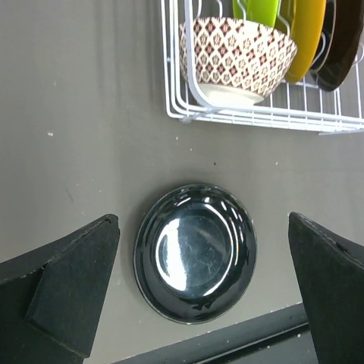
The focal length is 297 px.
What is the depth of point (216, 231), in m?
0.34
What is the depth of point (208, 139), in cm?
35.6
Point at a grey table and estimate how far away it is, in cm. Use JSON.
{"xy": [45, 114], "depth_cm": 27.6}
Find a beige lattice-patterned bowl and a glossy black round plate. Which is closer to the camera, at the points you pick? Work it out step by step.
Beige lattice-patterned bowl: pixel (238, 56), depth ≈ 23.6 cm
Glossy black round plate: pixel (196, 252), depth ≈ 33.2 cm
Comparison: 23.6 < 33.2
Closer: beige lattice-patterned bowl
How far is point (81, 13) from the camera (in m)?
0.30
